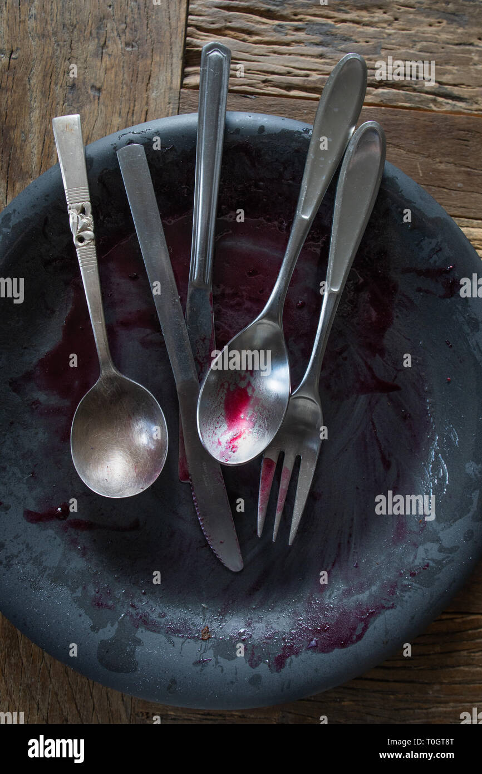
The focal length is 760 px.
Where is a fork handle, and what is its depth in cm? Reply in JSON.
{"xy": [348, 230], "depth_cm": 33.2}
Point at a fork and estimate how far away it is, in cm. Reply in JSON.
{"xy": [338, 269], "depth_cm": 33.4}
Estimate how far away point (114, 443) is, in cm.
33.1
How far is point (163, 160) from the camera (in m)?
0.333
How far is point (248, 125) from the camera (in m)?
0.331
